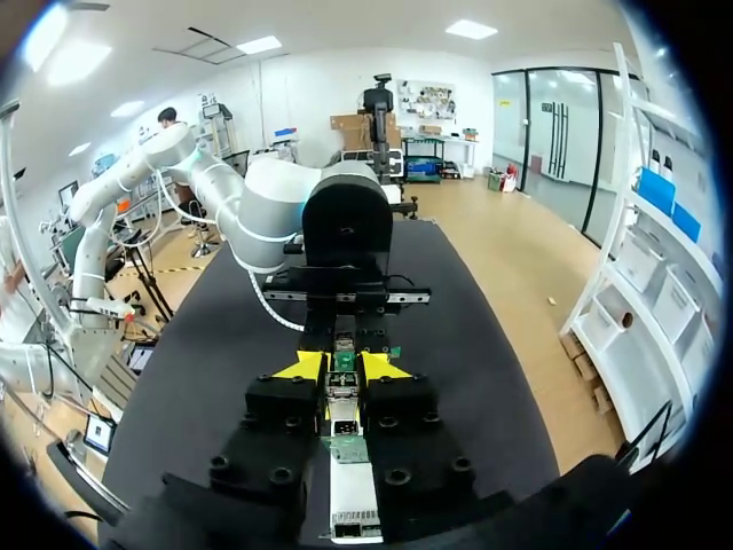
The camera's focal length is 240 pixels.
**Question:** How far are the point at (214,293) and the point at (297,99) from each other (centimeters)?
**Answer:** 405.7 centimeters

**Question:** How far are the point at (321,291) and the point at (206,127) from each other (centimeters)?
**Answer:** 432.0 centimeters

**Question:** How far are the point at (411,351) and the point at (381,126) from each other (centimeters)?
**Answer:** 174.5 centimeters

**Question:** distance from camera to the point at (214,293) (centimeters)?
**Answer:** 50.7 centimeters

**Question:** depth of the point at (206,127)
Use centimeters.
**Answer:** 296.6 centimeters

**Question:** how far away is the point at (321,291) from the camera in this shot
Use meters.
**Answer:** 0.185 meters

